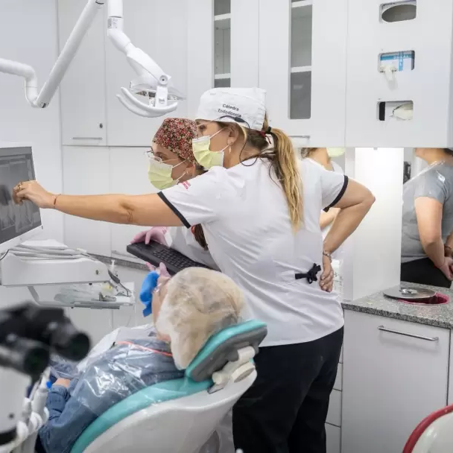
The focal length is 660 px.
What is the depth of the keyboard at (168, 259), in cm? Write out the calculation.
Endpoints: (126, 248), (210, 268)
Physical size: about 28.8 cm
Size in the image = sqrt((210 - 126)^2 + (268 - 248)^2) = 86 px
Distance = focal length * physical size / size in the image = 660 * 28.8 / 86 = 221.0 cm
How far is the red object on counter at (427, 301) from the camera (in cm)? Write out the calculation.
Endpoints: (400, 300), (446, 294)
Physical size: about 19.2 cm
Size in the image = sqrt((446 - 400)^2 + (300 - 294)^2) = 46 px
Distance = focal length * physical size / size in the image = 660 * 19.2 / 46 = 275.5 cm
